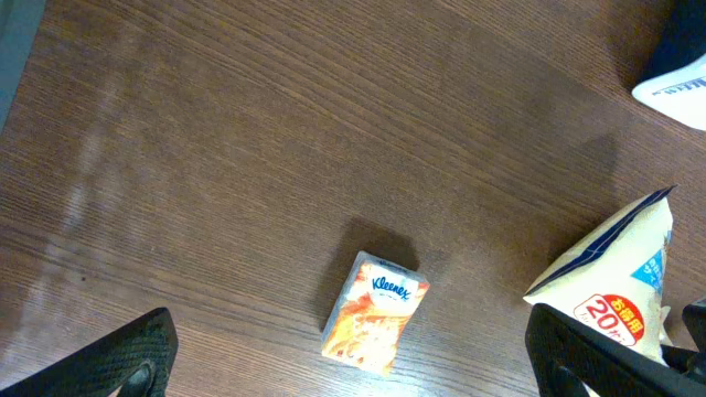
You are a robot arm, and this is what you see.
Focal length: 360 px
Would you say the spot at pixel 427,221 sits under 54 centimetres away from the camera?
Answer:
Yep
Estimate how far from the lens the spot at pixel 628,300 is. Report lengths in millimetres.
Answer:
237 millimetres
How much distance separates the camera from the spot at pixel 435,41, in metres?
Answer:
0.252 metres
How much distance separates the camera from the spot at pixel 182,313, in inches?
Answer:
10.0 inches
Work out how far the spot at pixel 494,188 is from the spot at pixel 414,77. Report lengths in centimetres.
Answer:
10.3 centimetres
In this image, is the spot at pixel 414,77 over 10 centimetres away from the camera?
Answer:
Yep
